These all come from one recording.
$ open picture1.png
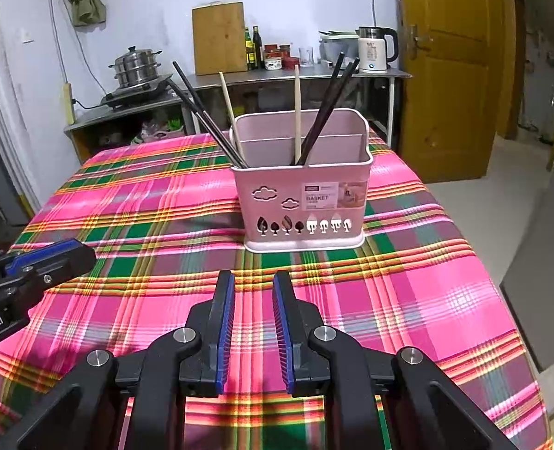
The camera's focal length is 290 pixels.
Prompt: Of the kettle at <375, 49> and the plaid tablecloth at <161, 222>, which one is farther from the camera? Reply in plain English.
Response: Depth comparison of the plaid tablecloth at <161, 222> and the kettle at <375, 49>: the farther is the kettle.

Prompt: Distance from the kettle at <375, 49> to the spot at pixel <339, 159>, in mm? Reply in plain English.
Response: distance from the spot at pixel <339, 159> to the kettle at <375, 49> is roughly 1159 millimeters

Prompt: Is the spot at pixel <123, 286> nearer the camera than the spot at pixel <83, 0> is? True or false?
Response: true

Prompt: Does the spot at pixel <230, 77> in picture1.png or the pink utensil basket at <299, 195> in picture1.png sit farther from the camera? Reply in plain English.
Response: Comparing how far the spot at pixel <230, 77> in picture1.png and the pink utensil basket at <299, 195> in picture1.png are from the camera, the farther is the spot at pixel <230, 77> in picture1.png.

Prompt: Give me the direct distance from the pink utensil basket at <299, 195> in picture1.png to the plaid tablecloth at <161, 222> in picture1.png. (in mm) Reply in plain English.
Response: The distance of the pink utensil basket at <299, 195> in picture1.png from the plaid tablecloth at <161, 222> in picture1.png is about 226 millimeters.

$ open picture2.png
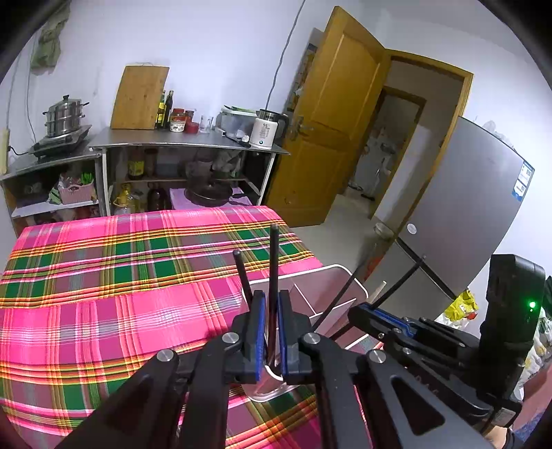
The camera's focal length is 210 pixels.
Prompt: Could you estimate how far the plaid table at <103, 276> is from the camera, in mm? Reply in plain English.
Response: From the look of it, the plaid table at <103, 276> is 279 millimeters from the camera.

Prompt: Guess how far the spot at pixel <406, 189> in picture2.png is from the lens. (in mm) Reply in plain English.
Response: Along the camera's viewing axis, the spot at pixel <406, 189> in picture2.png is 2396 millimeters out.

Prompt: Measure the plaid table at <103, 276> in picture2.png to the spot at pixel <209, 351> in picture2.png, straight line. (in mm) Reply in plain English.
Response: The distance of the plaid table at <103, 276> in picture2.png from the spot at pixel <209, 351> in picture2.png is about 346 millimeters.

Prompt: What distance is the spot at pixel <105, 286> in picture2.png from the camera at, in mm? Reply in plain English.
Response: Relative to the camera, the spot at pixel <105, 286> in picture2.png sits at a depth of 266 millimeters.

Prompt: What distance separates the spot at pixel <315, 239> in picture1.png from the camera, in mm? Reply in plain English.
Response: The spot at pixel <315, 239> in picture1.png appears at a camera distance of 335 millimeters.

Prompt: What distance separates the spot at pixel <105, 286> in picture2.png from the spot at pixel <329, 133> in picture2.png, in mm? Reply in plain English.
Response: The direct distance between the spot at pixel <105, 286> in picture2.png and the spot at pixel <329, 133> in picture2.png works out to 1676 millimeters.

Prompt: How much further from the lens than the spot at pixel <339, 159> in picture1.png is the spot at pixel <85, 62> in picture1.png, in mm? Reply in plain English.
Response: The range offset of the spot at pixel <85, 62> in picture1.png beyond the spot at pixel <339, 159> in picture1.png is 921 millimeters.

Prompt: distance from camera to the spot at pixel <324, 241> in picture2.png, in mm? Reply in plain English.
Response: The spot at pixel <324, 241> in picture2.png appears at a camera distance of 2004 millimeters.

